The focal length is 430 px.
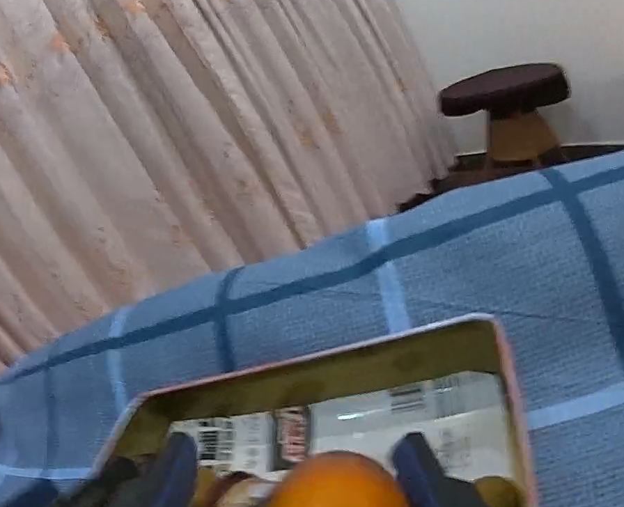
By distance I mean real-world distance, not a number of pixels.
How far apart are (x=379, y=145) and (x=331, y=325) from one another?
181.2 cm

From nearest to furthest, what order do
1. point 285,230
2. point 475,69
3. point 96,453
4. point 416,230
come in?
point 416,230 < point 96,453 < point 285,230 < point 475,69

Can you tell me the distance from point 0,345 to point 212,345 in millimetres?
929

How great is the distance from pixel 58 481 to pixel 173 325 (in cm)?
16.7

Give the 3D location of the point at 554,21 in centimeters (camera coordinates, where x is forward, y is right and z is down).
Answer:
(166.7, 119.9, -122.7)

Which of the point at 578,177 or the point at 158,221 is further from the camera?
the point at 158,221

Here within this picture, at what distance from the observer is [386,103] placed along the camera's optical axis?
6.379 ft

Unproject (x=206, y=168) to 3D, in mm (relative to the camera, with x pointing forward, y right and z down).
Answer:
(1322, -330, -280)

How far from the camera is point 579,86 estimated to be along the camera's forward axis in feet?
5.863

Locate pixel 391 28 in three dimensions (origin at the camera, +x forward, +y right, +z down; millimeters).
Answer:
(1991, 418, -1195)

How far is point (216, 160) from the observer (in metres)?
1.298

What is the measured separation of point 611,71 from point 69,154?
2345 mm

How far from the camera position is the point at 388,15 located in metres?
1.976

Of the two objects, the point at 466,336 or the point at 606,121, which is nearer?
the point at 466,336

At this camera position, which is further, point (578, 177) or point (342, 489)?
point (578, 177)

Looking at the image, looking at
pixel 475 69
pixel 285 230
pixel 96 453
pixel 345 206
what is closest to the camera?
pixel 96 453

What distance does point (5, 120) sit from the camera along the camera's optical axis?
2.954 feet

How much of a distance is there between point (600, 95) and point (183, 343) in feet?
7.708

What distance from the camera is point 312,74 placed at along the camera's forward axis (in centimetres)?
165.9

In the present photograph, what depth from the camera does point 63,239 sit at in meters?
1.004

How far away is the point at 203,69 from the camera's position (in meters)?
1.290

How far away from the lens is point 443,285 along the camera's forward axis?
19.8cm

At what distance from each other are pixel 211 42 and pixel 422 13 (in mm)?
1330
